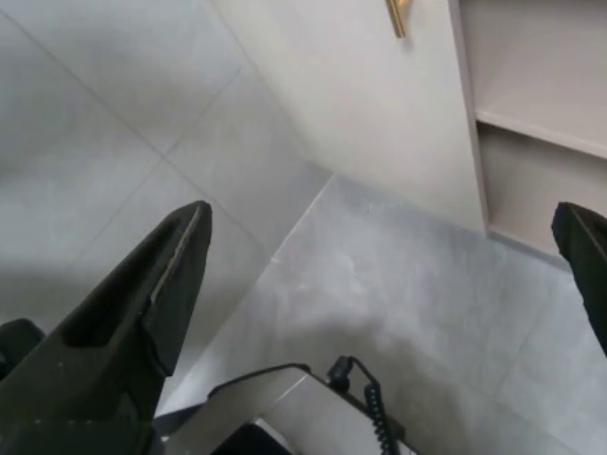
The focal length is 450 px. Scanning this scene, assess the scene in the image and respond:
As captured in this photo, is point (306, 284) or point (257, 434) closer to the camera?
point (257, 434)

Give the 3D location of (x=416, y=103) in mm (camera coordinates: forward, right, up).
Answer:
(579, 150, 164)

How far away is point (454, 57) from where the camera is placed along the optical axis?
46.0 centimetres

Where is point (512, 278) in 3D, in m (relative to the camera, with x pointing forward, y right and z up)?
(0.824, 0.401, -0.099)

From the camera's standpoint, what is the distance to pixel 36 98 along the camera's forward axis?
643 mm

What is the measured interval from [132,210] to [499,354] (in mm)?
698

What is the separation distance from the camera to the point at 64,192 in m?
0.710

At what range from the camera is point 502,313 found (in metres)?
0.810

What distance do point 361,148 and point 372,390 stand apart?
1.378 ft

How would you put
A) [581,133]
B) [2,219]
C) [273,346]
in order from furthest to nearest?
[273,346] → [2,219] → [581,133]

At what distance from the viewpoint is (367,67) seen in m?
0.580

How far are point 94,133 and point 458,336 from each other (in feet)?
2.322

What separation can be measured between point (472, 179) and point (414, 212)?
0.312m

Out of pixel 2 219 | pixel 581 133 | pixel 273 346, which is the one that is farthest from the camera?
pixel 273 346

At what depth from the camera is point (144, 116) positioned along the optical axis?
0.751 m

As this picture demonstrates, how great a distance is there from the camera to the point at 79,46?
2.133 feet

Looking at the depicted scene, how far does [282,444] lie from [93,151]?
1.704 feet

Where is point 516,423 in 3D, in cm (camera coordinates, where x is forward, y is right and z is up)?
(73.0, 36.4, -33.6)

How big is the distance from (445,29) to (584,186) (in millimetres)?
494

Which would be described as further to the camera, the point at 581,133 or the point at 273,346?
the point at 273,346

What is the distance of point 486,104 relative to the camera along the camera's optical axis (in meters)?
0.536

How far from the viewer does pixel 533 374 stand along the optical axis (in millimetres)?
748

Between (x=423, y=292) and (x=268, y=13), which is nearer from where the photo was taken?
(x=268, y=13)
